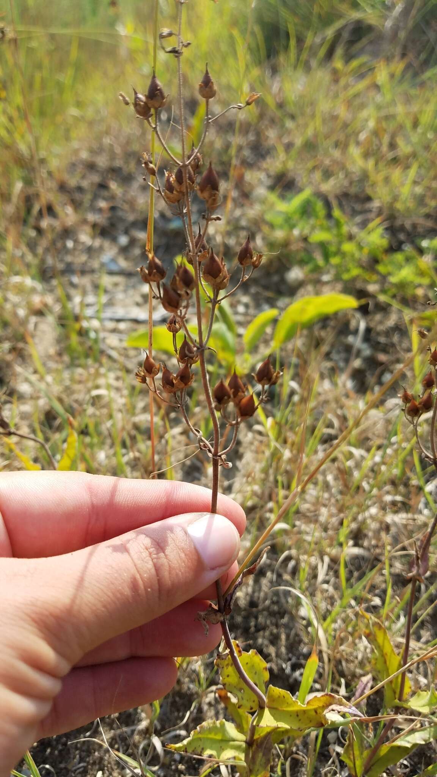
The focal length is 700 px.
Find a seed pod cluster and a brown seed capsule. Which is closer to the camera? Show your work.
Seed pod cluster: pixel (425, 397), depth ≈ 19.8 cm
Brown seed capsule: pixel (209, 188), depth ≈ 17.2 cm
Compare the depths: 17.2 < 19.8
Answer: brown seed capsule
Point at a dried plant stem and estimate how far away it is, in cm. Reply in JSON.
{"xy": [318, 467], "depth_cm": 19.1}
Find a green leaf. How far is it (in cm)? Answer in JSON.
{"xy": [385, 660], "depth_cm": 22.7}
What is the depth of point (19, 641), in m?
0.176
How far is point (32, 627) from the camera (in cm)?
17.9
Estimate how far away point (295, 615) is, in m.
0.275
